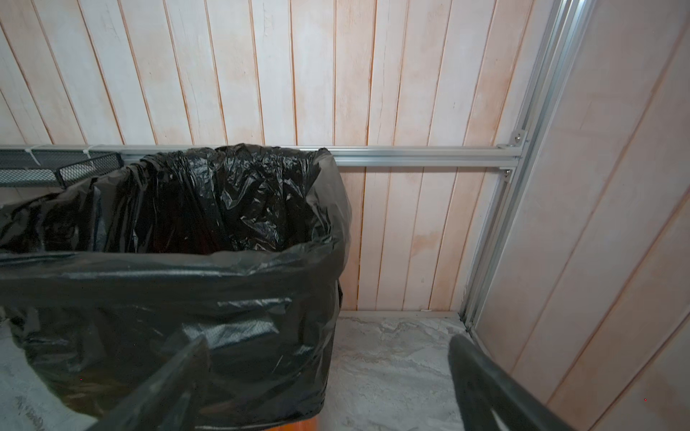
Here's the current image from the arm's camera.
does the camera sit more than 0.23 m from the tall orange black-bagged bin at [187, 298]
no
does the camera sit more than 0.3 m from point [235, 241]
yes
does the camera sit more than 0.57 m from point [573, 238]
no
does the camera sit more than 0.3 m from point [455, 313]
yes
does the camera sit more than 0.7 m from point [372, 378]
no
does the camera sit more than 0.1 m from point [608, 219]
yes
